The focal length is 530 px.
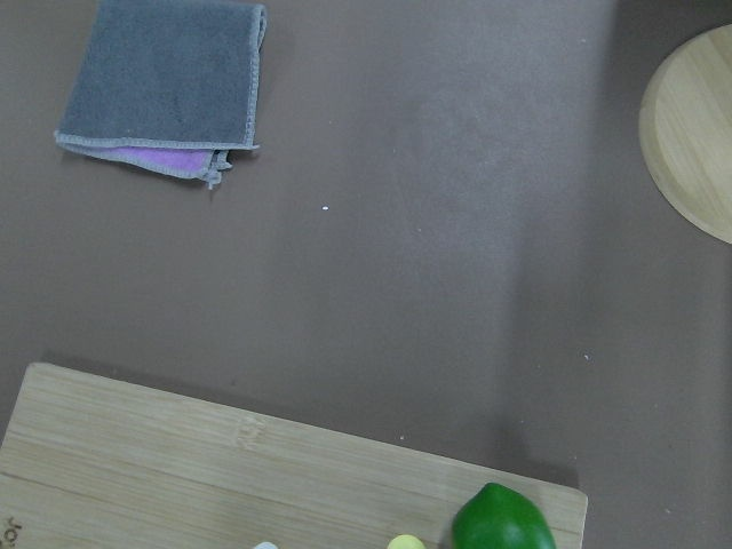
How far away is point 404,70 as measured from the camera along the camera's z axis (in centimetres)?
35.8

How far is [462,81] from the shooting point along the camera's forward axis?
35.3 centimetres

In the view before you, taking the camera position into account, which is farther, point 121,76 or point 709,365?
point 121,76

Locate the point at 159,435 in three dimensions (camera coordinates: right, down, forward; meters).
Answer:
(-0.119, 0.093, 0.303)

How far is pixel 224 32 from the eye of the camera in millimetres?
360

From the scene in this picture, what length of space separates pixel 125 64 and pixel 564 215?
309mm

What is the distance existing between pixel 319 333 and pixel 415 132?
145 millimetres

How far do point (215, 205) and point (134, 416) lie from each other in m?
0.139

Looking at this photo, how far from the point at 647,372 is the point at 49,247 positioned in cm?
38.3

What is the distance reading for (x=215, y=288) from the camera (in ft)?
1.103

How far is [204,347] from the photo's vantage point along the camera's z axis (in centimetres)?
32.9

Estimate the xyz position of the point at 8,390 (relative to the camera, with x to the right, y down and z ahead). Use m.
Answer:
(-0.225, 0.074, 0.331)

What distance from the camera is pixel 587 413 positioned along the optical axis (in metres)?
0.304

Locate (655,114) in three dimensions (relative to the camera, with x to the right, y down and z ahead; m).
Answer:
(0.179, -0.098, 0.328)

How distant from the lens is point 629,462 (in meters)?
0.297

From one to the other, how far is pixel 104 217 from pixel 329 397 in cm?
19.2

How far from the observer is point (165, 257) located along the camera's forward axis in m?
0.343

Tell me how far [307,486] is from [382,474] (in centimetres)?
4.2

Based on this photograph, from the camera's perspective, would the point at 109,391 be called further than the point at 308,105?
No

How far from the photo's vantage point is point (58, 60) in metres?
0.379
